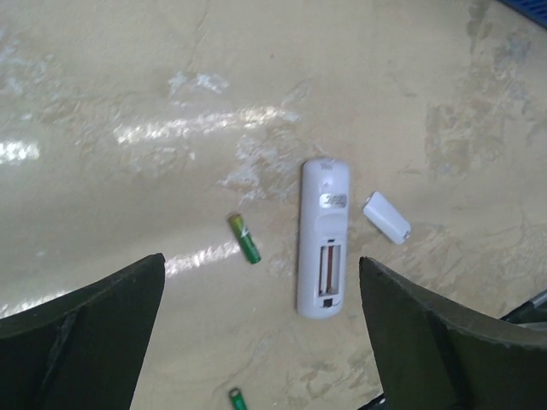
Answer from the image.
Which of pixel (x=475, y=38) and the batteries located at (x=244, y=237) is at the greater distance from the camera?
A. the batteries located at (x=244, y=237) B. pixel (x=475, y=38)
B
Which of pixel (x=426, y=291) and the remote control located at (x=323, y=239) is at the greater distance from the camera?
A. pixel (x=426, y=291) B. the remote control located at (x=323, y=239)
B
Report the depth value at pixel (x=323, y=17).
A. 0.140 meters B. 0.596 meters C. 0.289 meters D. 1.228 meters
C
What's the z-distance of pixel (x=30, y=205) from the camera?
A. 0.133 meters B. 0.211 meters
B
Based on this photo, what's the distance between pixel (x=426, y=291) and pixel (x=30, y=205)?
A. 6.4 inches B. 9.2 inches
B
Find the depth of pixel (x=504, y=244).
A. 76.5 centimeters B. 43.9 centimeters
B
